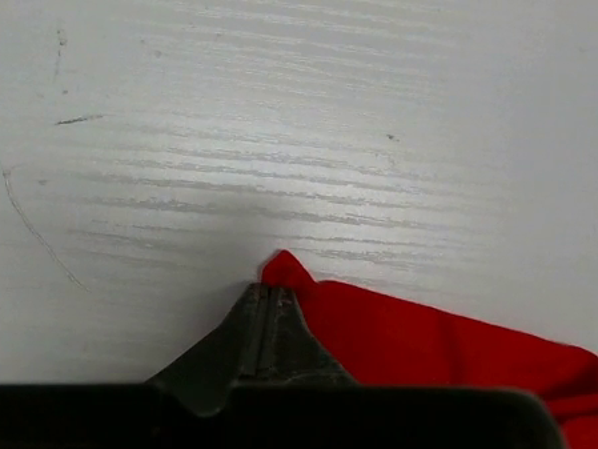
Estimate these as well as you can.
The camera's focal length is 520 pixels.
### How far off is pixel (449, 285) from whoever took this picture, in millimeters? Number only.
157

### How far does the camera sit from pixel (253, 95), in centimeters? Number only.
15.2

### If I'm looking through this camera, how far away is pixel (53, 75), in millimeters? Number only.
145

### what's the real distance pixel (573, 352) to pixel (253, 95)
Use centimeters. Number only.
12.4

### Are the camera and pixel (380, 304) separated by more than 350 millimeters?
Nope.

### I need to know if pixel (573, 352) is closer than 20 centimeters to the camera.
Yep.

